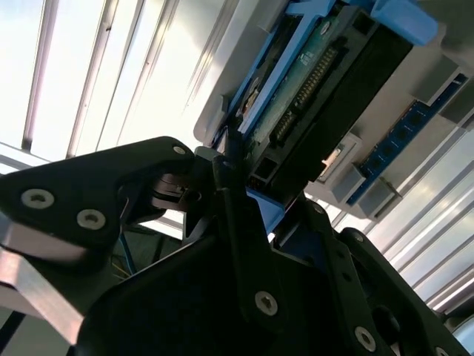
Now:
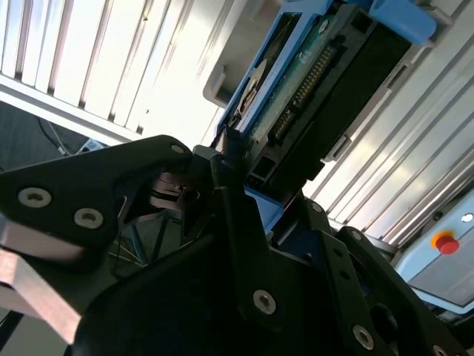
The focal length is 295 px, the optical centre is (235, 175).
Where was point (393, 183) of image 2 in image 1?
[448, 240]
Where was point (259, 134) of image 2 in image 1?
moved
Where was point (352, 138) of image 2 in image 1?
[399, 186]
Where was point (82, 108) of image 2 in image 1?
[28, 149]
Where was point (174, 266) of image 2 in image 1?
on the gripper
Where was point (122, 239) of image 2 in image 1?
[115, 257]
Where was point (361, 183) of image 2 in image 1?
[406, 240]
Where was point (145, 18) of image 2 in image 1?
[109, 28]
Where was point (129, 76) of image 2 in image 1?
[90, 105]
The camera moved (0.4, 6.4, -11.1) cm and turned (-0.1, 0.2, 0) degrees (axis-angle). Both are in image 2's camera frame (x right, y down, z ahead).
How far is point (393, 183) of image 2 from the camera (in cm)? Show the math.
Match in image 1: (448, 240)
Lens distortion: small
Without the rotation = (448, 240) rotated by (0.1, -0.2, 0) degrees = (446, 239)
Shift in y = 239 − 183 = 56 px
Pixels from centre = 239 − 175 = 64 px
Depth = (focal length × move down − pixels from centre × move ahead) / shift = (295 × 6.4 − 64 × (-11.1)) / 56 = (1888 − (-710.4)) / 56 = 2598.4 / 56 = 46.4 cm
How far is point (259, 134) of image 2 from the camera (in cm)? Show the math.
Match in image 1: it moved, so can't triangulate
Estimated depth ≈ 13.0 cm
